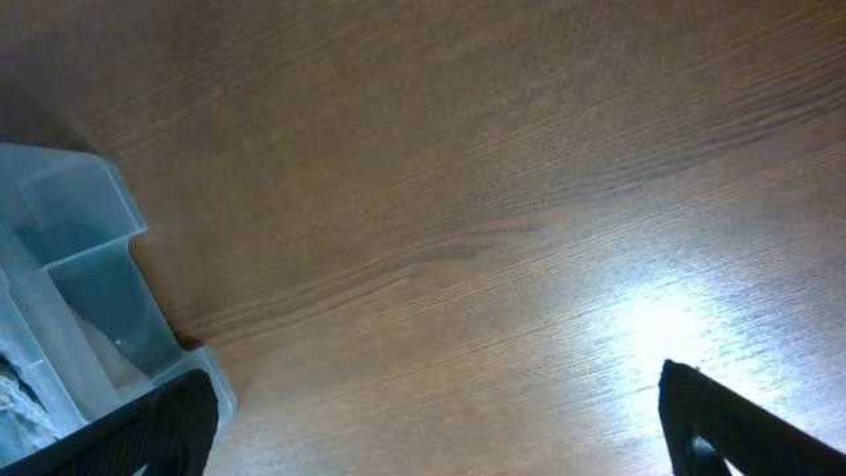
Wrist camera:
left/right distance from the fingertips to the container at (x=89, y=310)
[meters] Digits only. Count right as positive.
-0.22

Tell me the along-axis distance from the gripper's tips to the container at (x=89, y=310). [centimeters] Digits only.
16

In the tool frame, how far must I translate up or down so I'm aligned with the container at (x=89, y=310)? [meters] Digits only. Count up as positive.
-0.09

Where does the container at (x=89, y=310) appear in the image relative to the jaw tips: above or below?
above

